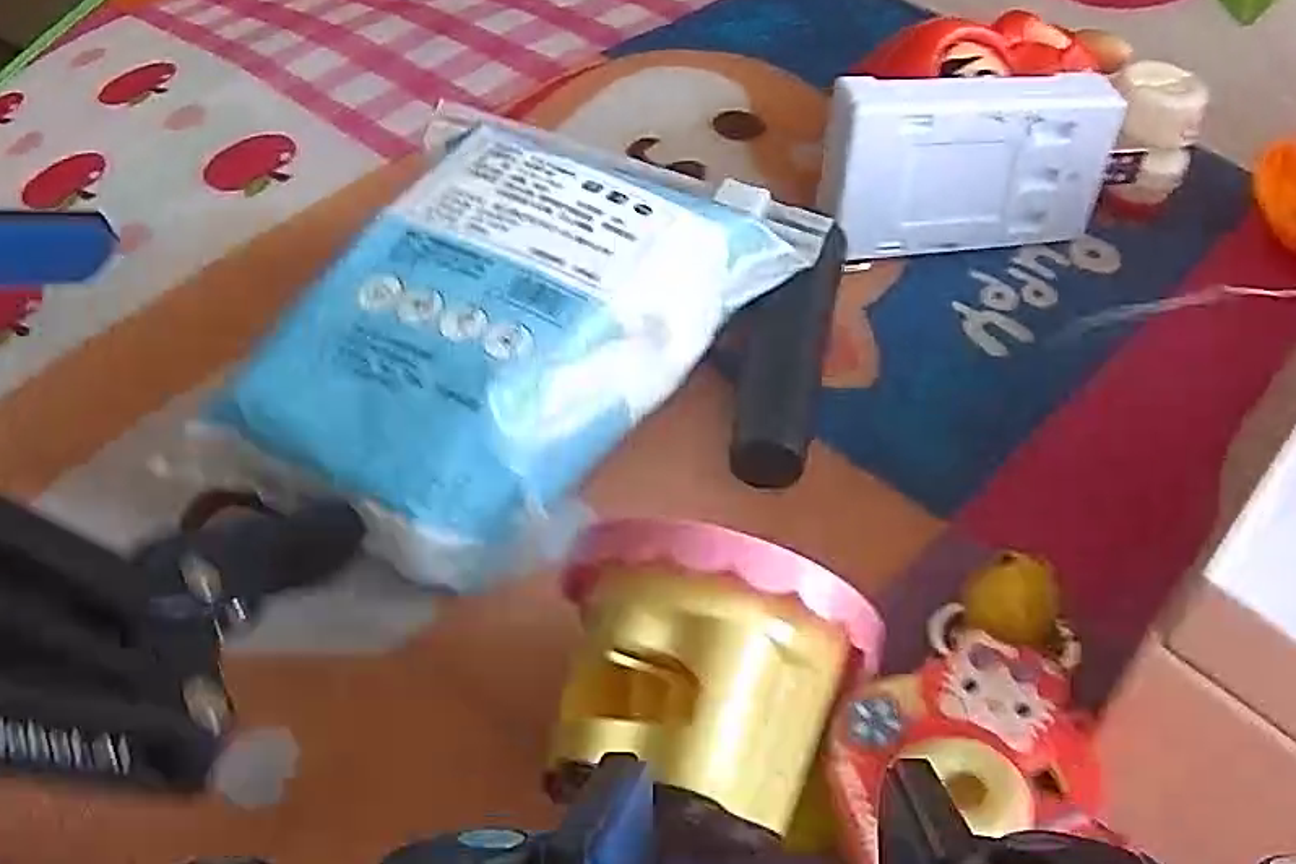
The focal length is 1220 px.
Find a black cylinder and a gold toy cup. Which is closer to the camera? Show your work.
Black cylinder: pixel (786, 377), depth ≈ 26.7 cm
Gold toy cup: pixel (705, 686), depth ≈ 18.3 cm
Depths: 18.3 < 26.7
Answer: gold toy cup
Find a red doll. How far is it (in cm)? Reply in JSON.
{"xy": [973, 52], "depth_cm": 30.7}
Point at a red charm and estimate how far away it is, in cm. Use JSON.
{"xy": [973, 726], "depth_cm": 20.0}
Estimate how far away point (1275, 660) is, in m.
0.163
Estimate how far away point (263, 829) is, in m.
0.206
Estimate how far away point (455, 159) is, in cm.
25.9
